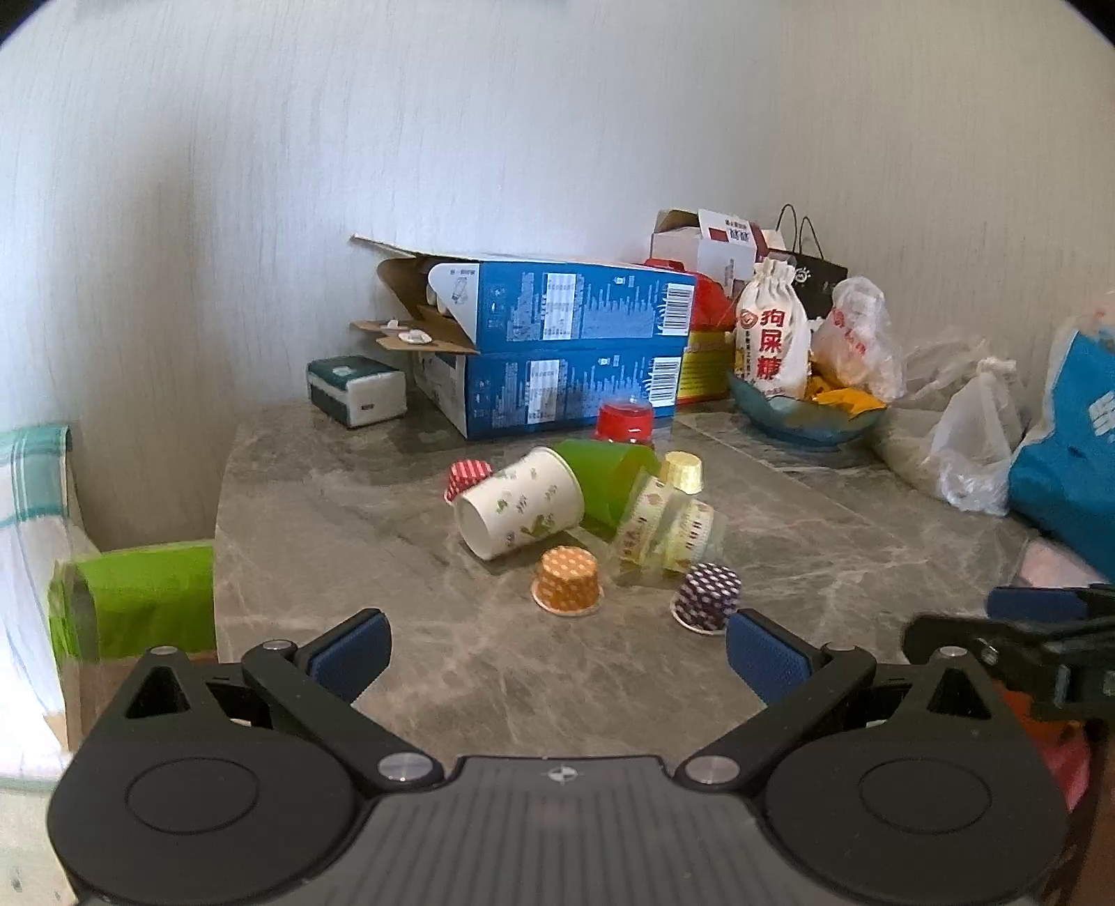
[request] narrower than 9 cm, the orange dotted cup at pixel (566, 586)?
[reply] yes
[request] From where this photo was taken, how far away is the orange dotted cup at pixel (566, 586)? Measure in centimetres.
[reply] 34.5
